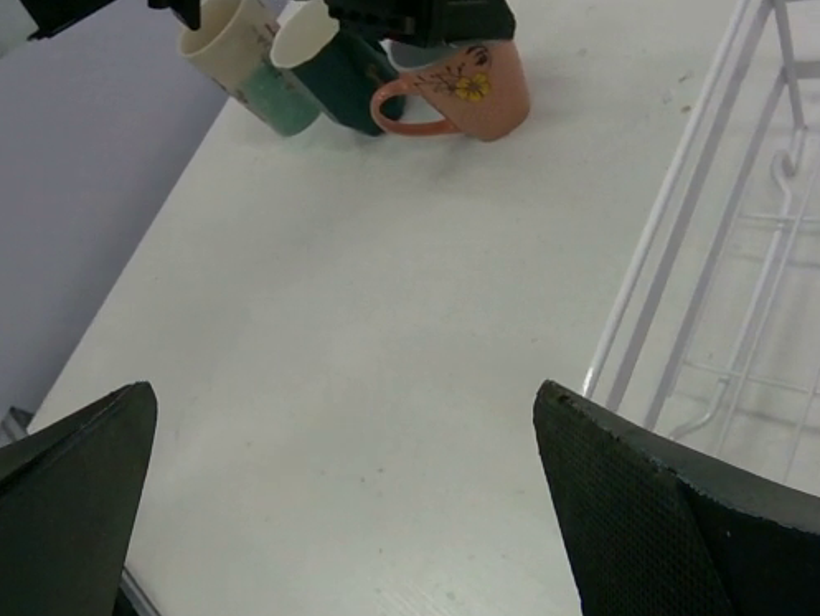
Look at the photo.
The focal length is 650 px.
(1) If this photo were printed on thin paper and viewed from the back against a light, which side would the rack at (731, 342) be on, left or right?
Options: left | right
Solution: left
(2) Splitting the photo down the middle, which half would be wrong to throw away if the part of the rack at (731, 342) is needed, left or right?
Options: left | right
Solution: right
